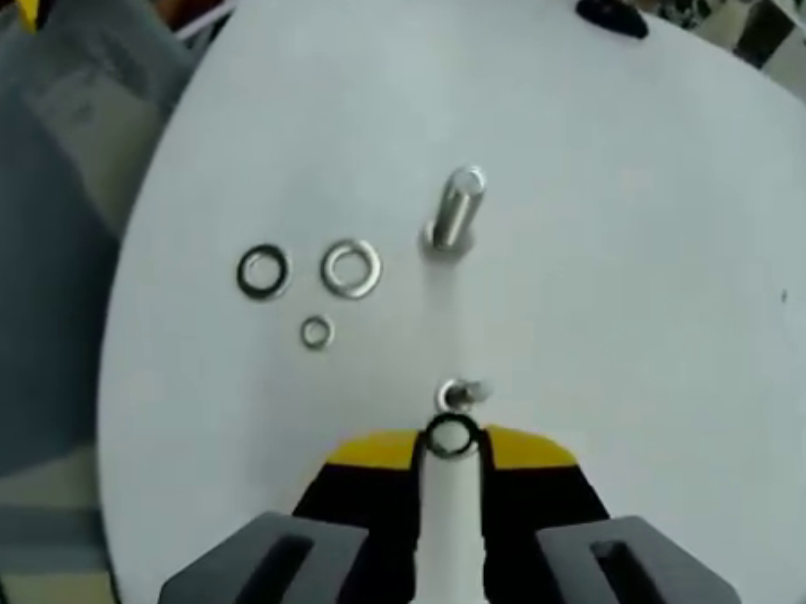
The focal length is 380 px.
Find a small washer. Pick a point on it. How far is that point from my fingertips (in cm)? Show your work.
Where the fingertips would meet: pixel (450, 436), depth ≈ 12.5 cm
Small washer: pixel (360, 248), depth ≈ 22.7 cm
Forward = object depth − fingertip depth = 22.7 − 12.5 = 10.2 cm
Right of the fingertips ≈ -5.2 cm
Down from the fingertips ≈ -7.1 cm
Distance = √(forward² + right² + down²) = √(10.2² + (-5.2)² + (-7.1)²) = 13.5 cm
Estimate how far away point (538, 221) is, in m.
0.253
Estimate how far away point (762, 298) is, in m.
0.262
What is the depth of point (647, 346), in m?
0.228
